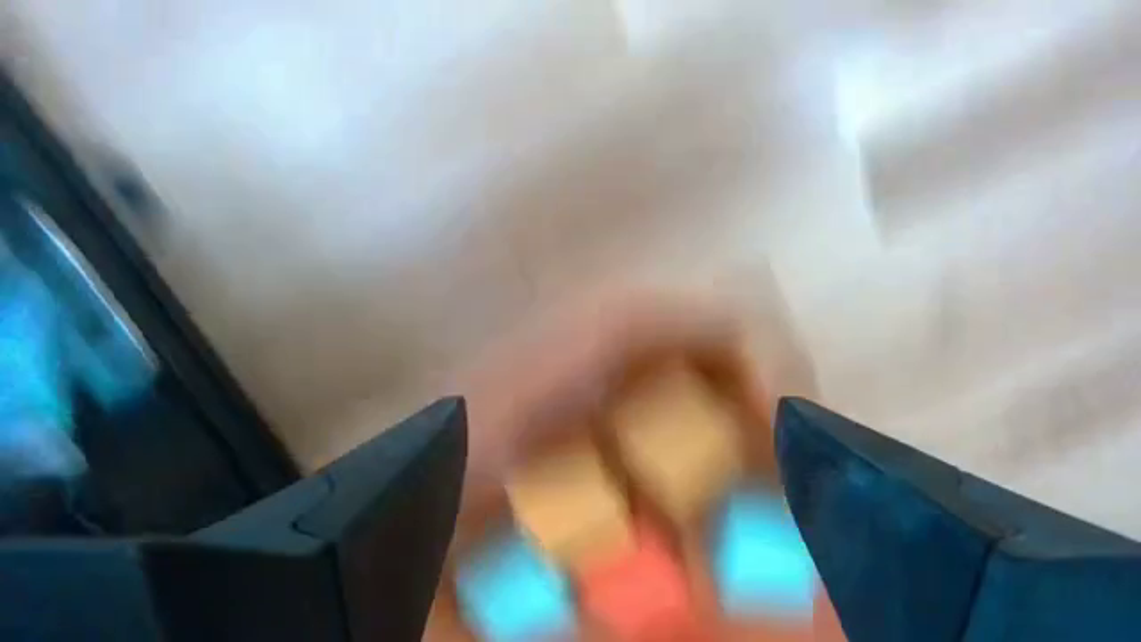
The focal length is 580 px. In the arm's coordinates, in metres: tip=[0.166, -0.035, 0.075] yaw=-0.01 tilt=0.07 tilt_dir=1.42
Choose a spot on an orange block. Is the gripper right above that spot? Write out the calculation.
Orange block: pixel (680, 430)
Going straight down, the gripper lands at: (602, 305)
Offset right in the image ≈ 0.023 m
Offset up in the image ≈ -0.034 m
Image right, in the arm's axes = (cos(yaw), sin(yaw)) = (cos(-0.01), sin(-0.01)) = (1.000, -0.010)
Image up, in the arm's axes = (-sin(yaw), cos(yaw)) = (0.010, 1.000)
Move = offset right × image right + offset up × image up = 0.023 × (1.000, -0.010) + (-0.034) × (0.010, 1.000) = (0.023, -0.034) m
Target = tip + move = (0.166, -0.035) + (0.023, -0.034) = (0.189, -0.069) m
Length of the move = √(0.023² + (-0.034)²) = 0.041 m
Lined up (within 0.02 m)? 0.041 ≥ 0.02, so no
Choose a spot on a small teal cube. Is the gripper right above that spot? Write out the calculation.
Small teal cube: pixel (512, 589)
Going straight down, the gripper lands at: (602, 305)
Offset right in the image ≈ -0.031 m
Offset up in the image ≈ -0.090 m
Image right, in the arm's axes = (cos(yaw), sin(yaw)) = (cos(-0.01), sin(-0.01)) = (1.000, -0.010)
Image up, in the arm's axes = (-sin(yaw), cos(yaw)) = (0.010, 1.000)
Move = offset right × image right + offset up × image up = -0.031 × (1.000, -0.010) + (-0.090) × (0.010, 1.000) = (-0.032, -0.090) m
Target = tip + move = (0.166, -0.035) + (-0.032, -0.090) = (0.134, -0.125) m
Length of the move = √((-0.032)² + (-0.090)²) = 0.096 m
Lined up (within 0.02 m)? 0.096 ≥ 0.02, so no
